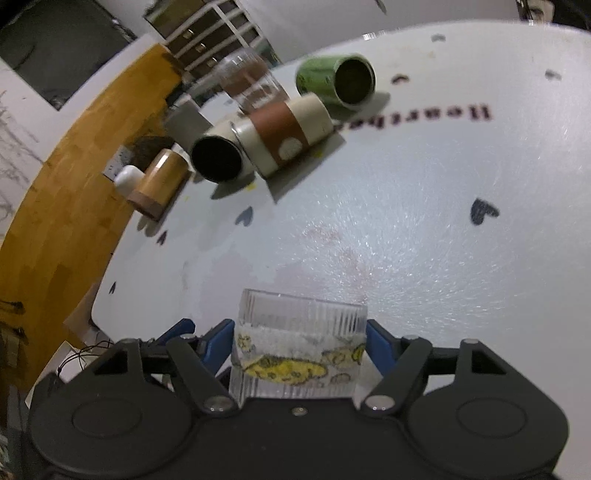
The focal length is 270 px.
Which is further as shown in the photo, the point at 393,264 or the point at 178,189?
the point at 178,189

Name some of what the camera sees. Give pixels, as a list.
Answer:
- clear ribbed glass cup [299, 351]

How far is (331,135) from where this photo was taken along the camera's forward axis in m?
0.316

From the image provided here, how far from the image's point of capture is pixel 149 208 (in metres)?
0.415

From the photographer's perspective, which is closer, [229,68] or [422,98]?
[422,98]

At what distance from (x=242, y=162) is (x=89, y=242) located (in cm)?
99.6

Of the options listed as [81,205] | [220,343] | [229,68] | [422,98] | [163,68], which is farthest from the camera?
[163,68]

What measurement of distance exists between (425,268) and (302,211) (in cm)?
13.8

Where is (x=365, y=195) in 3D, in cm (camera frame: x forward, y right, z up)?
(24.6, 6.0, 5.7)

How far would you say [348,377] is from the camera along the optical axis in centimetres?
11.8

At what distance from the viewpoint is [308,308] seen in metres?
0.123

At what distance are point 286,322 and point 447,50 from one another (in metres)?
0.460

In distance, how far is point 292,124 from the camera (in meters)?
0.275

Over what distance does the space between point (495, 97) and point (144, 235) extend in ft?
1.970

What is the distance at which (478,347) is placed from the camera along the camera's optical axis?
75mm

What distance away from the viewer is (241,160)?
346 millimetres

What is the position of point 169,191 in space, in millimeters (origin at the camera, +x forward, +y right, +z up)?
(446, -239, 117)

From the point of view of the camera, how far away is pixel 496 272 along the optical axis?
0.156 meters
